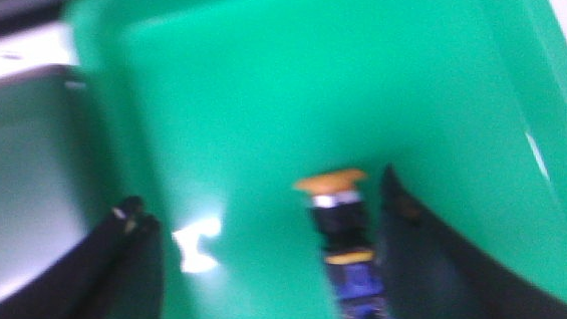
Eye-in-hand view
To reach the green tray at (375,37), the hand has to go right.
Along the tool axis, the green tray at (375,37) sits beyond the tool tip by 19.6 cm.
